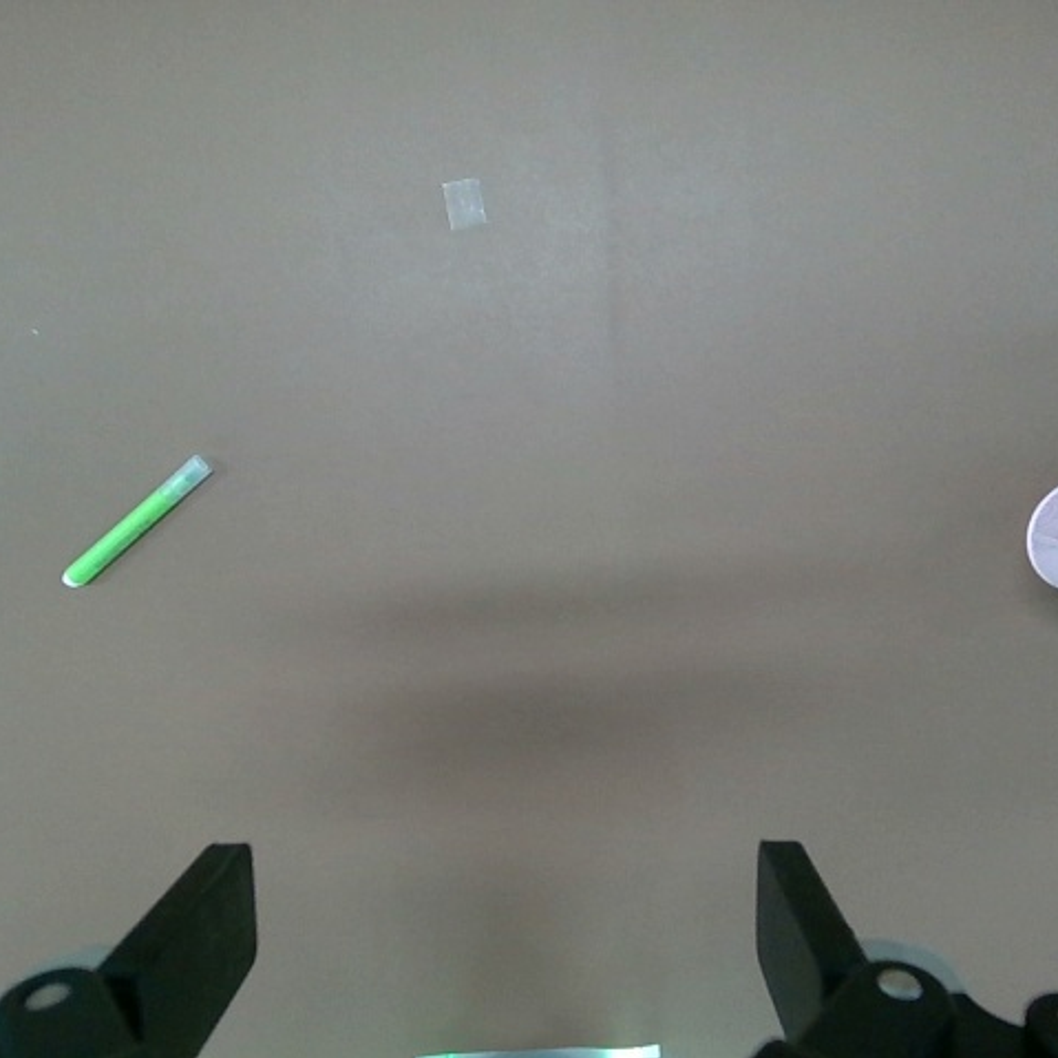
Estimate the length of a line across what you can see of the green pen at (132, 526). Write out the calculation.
Physical span ≈ 13.7 cm
Opposite edges: (66, 586), (207, 461)
Span in pixels = √((207 − 66)² + (586 − 461)²) = 188 px
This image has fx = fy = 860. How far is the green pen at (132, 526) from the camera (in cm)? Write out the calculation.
Depth = focal length × physical span ÷ span in pixels = 860 × 13.7 ÷ 188 = 62.7 cm
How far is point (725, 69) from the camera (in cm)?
54.8
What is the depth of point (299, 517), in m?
0.60
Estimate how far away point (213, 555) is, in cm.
61.0
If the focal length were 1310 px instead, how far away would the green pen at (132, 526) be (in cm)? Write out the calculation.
Depth = focal length × physical span ÷ span in pixels = 1310 × 13.7 ÷ 188 = 95.5 cm
